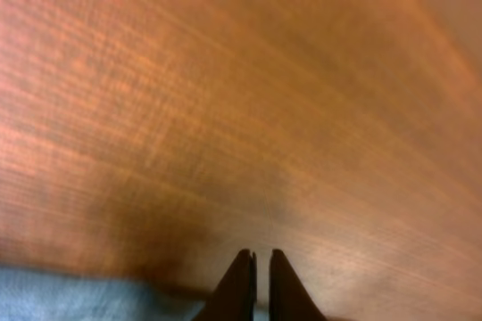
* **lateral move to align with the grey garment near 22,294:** Left: 64 millimetres.
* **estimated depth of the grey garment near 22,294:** 77 millimetres.
